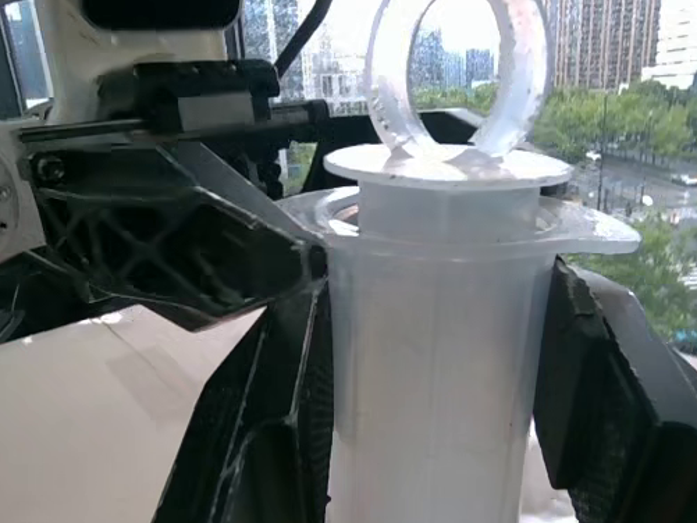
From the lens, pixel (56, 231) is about 12.9 cm away.
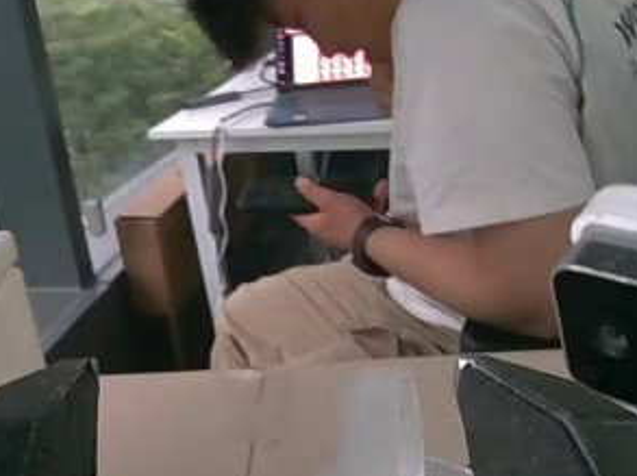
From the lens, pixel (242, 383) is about 68.8 cm away.
